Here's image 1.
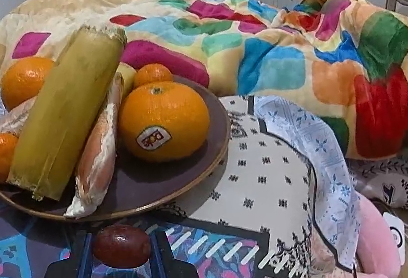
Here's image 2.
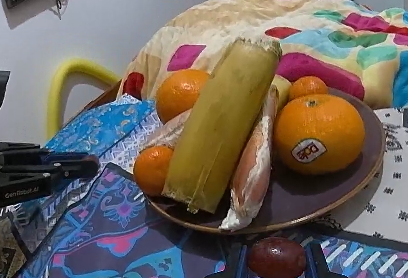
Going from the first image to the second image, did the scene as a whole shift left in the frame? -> no
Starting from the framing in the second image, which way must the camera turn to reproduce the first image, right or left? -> right
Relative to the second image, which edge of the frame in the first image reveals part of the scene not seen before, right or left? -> right
